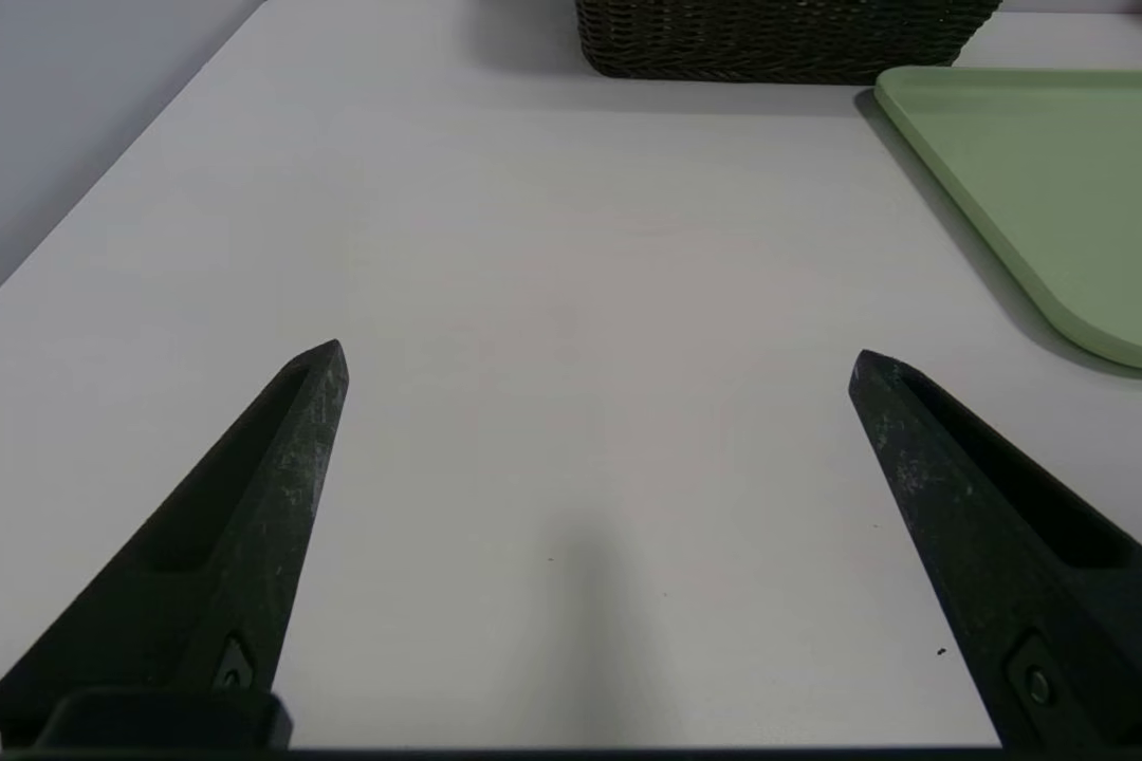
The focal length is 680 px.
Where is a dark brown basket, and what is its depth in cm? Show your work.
Pixel: (726, 40)
Opposite edges: (582, 42), (964, 42)
Apparent span = 964 - 582 = 382 px
Physical span ≈ 23.4 cm
Depth = focal length * physical span / apparent span = 680 * 23.4 / 382 = 41.7 cm
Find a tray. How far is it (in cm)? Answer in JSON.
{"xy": [1069, 154], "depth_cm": 36.8}
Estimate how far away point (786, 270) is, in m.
0.293
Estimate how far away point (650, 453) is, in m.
0.221
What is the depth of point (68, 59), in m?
0.331
